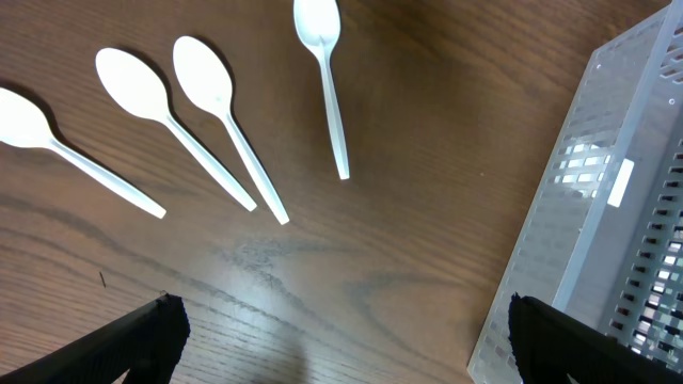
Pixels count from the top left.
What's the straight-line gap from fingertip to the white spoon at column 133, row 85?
about 27.3 centimetres

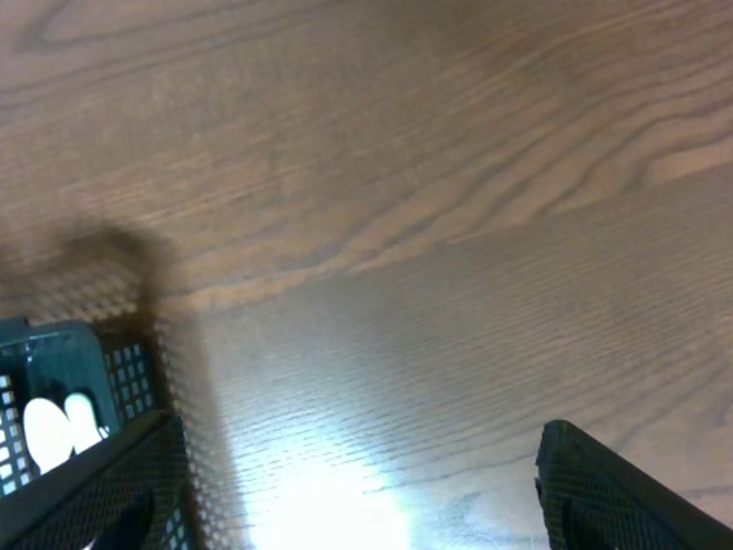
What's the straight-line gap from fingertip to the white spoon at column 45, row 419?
about 36.4 centimetres

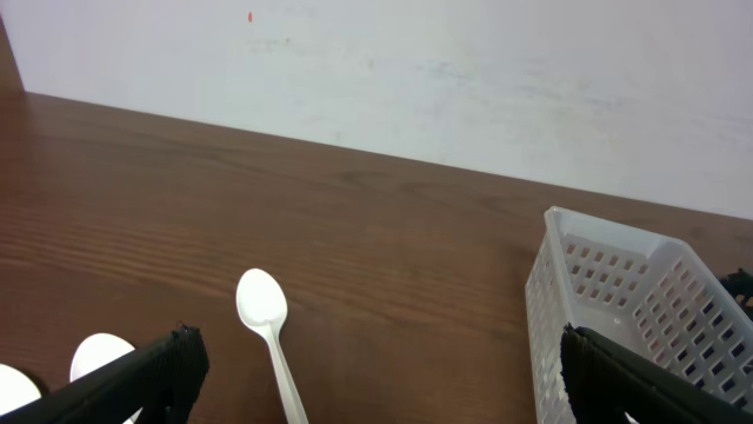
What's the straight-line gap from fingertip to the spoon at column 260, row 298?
about 23.5 centimetres

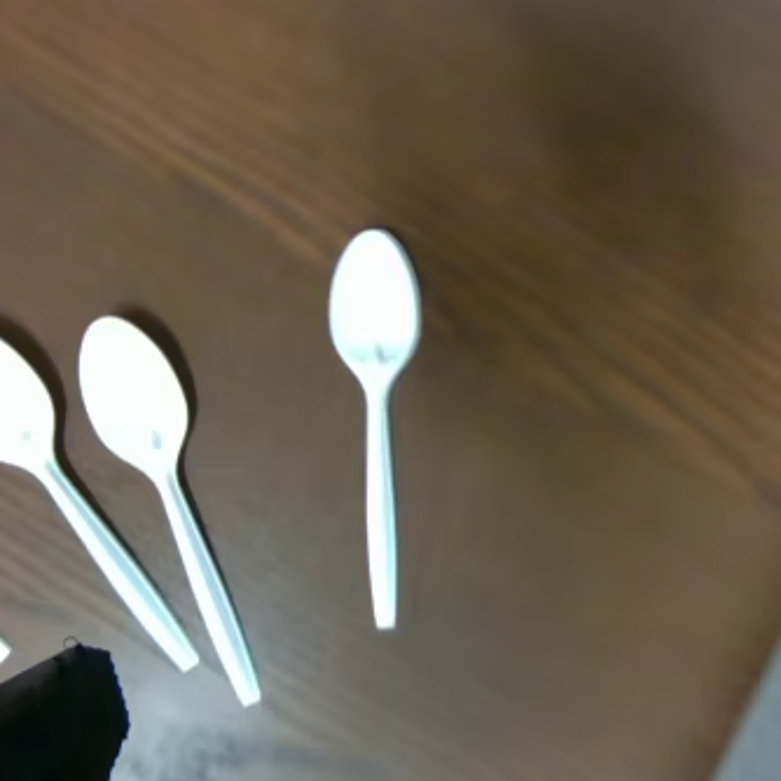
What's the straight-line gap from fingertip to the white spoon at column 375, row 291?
about 25.0 centimetres

